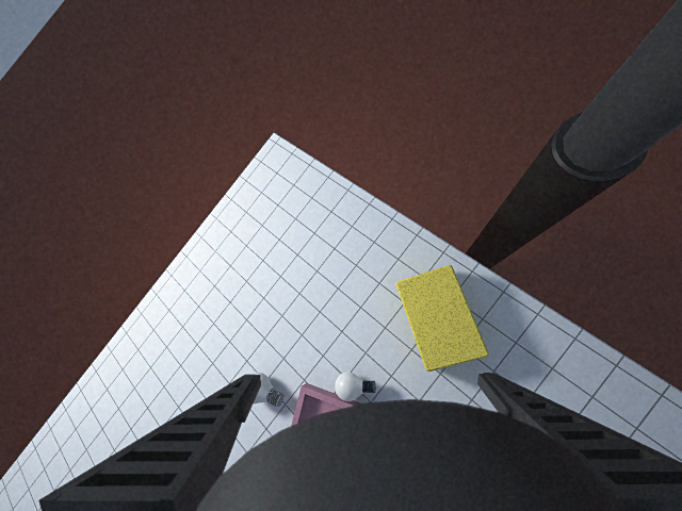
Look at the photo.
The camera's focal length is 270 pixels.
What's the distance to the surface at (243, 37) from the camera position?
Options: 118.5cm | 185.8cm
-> 185.8cm
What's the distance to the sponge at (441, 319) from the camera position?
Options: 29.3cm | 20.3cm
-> 29.3cm
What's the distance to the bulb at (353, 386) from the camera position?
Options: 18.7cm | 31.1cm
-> 31.1cm
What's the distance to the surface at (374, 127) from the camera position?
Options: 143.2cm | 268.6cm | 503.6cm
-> 143.2cm
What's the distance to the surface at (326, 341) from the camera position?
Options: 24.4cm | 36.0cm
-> 36.0cm
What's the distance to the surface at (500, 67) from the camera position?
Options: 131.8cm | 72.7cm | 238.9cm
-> 131.8cm
